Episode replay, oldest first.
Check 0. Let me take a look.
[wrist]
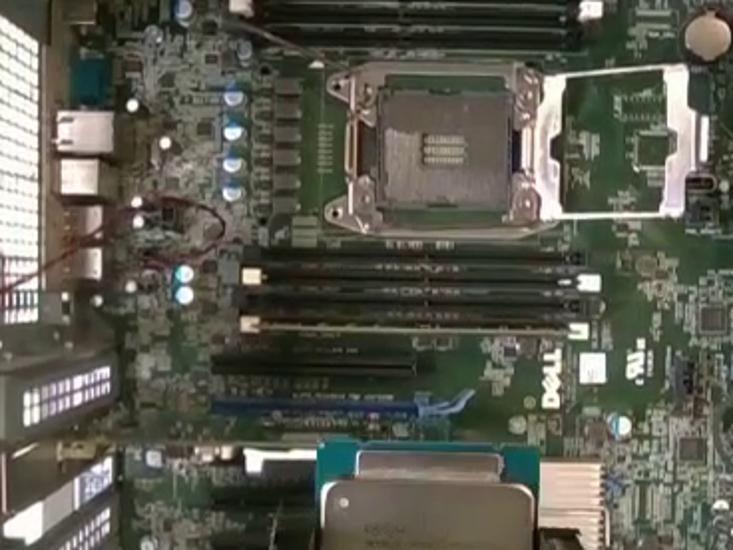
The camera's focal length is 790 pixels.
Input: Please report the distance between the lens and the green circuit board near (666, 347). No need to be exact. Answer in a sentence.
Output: It's roughly 35 centimetres from the lens.
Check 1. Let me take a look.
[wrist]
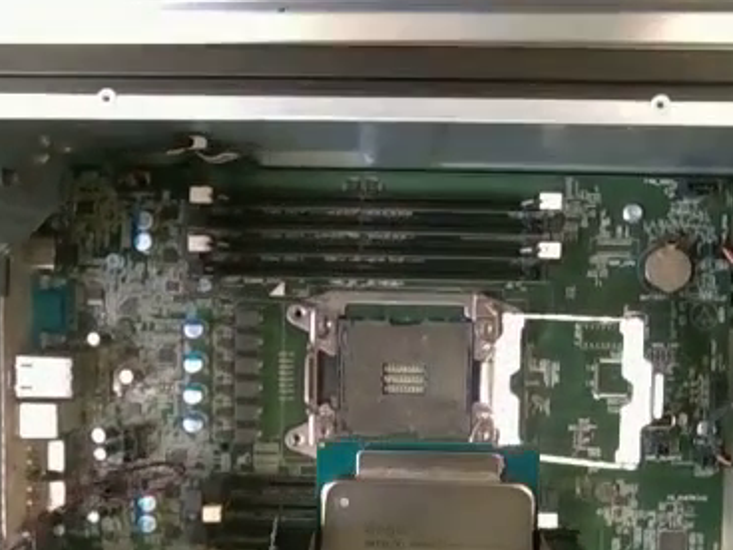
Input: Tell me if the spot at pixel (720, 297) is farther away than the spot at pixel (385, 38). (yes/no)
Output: yes
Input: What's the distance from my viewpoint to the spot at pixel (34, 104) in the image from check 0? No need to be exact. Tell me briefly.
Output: Depth: 31 centimetres.
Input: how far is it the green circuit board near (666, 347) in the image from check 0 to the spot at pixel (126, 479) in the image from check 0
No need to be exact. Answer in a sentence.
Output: That's roughly 25 centimetres.
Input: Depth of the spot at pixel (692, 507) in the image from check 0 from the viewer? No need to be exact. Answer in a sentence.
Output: It's 35 centimetres away.
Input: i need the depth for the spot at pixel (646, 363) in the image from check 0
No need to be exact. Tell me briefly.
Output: About 35 centimetres from the camera.
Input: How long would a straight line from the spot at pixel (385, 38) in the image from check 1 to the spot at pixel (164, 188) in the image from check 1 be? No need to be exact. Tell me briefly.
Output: Roughly 18 centimetres.
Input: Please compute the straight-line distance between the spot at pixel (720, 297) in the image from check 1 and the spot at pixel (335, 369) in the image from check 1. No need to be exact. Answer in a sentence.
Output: That's roughly 17 centimetres.
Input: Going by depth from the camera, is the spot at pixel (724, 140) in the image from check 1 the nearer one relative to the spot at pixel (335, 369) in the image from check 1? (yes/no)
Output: yes
